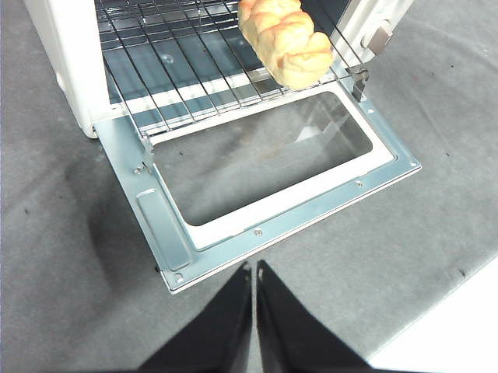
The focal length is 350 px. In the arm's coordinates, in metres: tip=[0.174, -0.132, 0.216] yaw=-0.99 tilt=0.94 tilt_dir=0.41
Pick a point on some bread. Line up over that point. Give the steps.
Bread: pixel (294, 54)
Where the gripper would land: (202, 350)
Error right in the image ≈ 0.053 m
Error up in the image ≈ 0.231 m
Image right, in the arm's axes = (cos(yaw), sin(yaw)) = (cos(-0.99), sin(-0.99)) = (0.549, -0.836)
Image up, in the arm's axes = (-sin(yaw), cos(yaw)) = (0.836, 0.549)
Move = error right · image right + error up · image up = 0.053 · (0.549, -0.836) + 0.231 · (0.836, 0.549) = (0.222, 0.083) m
Goal = tip + move = (0.174, -0.132) + (0.222, 0.083) = (0.396, -0.049) m
Distance to move = √(0.222² + 0.083²) = 0.237 m
Lined up already (within 0.02 m)? 0.237 ≥ 0.02, so no
